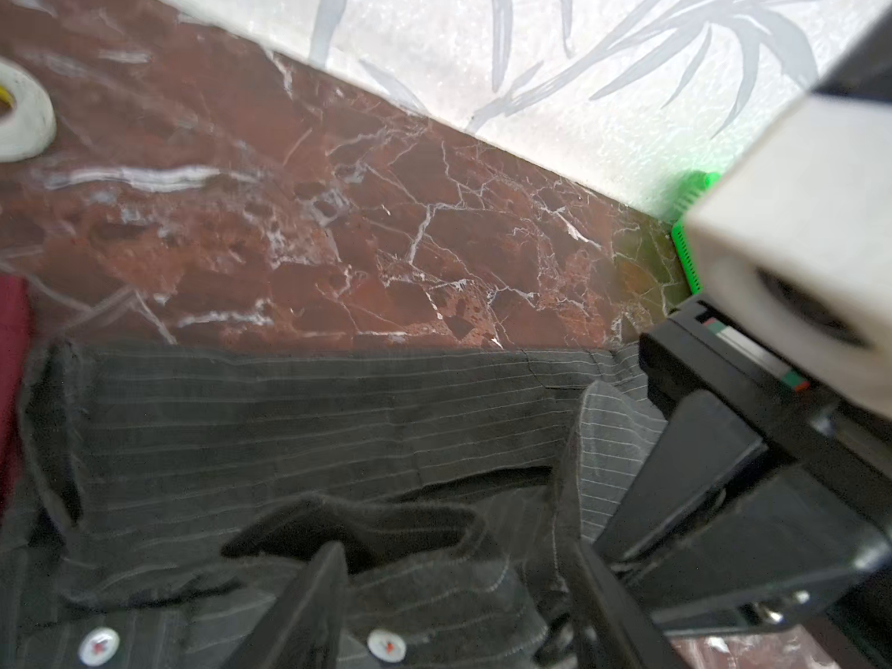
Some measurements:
Prompt: What sign is the white button at (102, 640)'s horizontal offset from centre if rightward counts as positive, negative or positive?
(A) positive (B) negative
Response: B

Prompt: After turning this image 90 degrees to the right, is the white button at (102, 640) in the top or bottom half?
(A) top (B) bottom
Response: A

